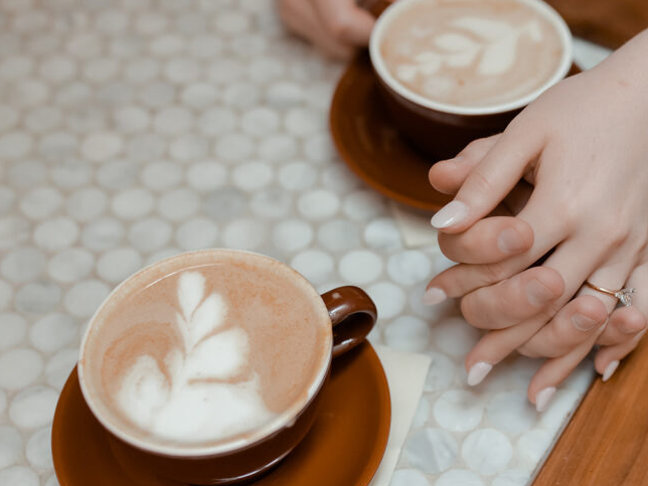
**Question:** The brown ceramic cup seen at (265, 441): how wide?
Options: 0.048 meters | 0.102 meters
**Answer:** 0.102 meters

